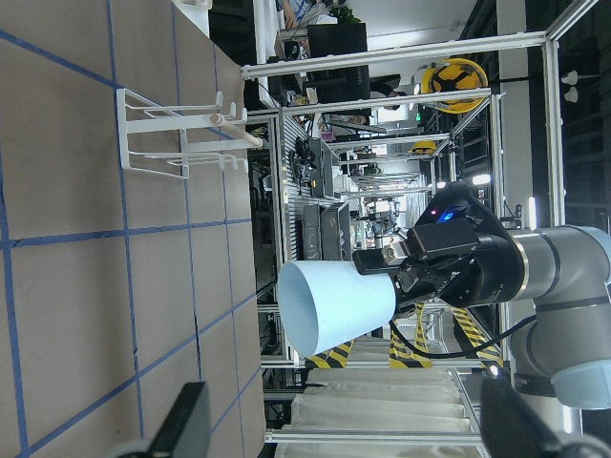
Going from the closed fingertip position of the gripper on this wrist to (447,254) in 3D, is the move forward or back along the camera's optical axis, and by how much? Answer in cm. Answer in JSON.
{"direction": "forward", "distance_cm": 20.5}

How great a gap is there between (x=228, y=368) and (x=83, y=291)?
0.62 meters

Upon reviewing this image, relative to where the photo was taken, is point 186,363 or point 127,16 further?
point 186,363

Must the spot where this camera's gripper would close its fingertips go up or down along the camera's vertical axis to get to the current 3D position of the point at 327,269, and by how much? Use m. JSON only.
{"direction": "up", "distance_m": 0.024}

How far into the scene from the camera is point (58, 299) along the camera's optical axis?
56.8 centimetres

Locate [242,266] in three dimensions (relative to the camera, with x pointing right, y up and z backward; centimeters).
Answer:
(-20.0, -11.4, -130.3)

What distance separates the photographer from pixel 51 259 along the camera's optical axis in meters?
0.56

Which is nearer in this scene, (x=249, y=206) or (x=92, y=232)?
(x=92, y=232)

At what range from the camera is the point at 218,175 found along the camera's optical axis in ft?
3.79

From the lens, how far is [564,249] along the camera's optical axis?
0.46m

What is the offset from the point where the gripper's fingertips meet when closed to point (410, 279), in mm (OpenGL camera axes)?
(75, 15, -219)

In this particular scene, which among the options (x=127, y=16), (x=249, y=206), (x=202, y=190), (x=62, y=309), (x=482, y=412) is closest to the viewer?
(x=482, y=412)

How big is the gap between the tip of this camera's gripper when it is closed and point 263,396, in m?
1.39

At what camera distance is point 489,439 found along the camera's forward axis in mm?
139

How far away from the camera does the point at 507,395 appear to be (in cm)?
13.0

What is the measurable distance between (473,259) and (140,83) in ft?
2.18

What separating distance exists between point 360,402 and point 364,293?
7.913 ft

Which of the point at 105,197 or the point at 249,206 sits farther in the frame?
the point at 249,206

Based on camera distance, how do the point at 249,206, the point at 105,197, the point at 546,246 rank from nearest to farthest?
the point at 546,246 < the point at 105,197 < the point at 249,206

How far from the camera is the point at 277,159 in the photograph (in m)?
1.89

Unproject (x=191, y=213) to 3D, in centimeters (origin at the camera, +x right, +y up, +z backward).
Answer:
(-26.3, 3.3, -98.2)

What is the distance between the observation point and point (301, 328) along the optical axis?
0.38 meters

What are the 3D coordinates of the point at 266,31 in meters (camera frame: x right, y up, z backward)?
(-0.185, 0.847, -1.904)

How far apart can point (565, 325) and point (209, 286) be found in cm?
78.5

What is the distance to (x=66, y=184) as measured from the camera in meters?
0.59

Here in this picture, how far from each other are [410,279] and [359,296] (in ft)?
0.17

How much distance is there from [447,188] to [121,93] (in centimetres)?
55.1
